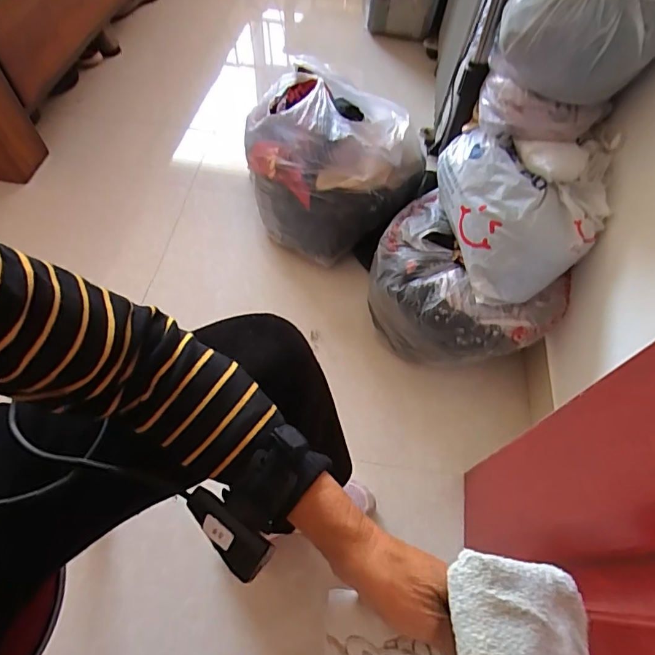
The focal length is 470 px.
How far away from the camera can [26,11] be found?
102.1 cm

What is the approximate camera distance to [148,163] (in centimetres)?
120.4

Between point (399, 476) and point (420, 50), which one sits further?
point (420, 50)

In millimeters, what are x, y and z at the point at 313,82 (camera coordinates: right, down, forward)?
(-27, -492, 895)

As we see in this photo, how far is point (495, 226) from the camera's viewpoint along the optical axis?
0.74 metres

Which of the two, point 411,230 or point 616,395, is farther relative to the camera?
point 411,230

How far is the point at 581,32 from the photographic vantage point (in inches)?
22.01

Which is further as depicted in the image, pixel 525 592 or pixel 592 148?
pixel 592 148

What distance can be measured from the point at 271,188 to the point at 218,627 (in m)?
0.76

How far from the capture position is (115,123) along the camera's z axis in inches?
47.80

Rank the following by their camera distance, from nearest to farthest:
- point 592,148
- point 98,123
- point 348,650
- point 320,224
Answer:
1. point 348,650
2. point 592,148
3. point 320,224
4. point 98,123

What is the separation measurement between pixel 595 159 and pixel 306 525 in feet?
2.27

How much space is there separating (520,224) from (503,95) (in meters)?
0.21

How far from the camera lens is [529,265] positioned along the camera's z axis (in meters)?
0.73

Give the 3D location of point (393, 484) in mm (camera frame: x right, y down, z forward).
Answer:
(113, 259, 817)

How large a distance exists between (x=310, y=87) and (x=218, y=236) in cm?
37.9

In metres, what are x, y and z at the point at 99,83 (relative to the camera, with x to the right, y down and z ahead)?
(-0.646, -0.696, 1.275)

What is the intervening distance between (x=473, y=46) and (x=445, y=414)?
2.149ft

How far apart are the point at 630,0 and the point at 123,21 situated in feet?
4.60

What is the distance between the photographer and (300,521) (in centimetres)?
34.0

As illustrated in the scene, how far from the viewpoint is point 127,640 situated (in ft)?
2.36

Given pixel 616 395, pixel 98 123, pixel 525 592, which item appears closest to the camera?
pixel 525 592

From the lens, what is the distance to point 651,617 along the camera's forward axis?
36.1cm
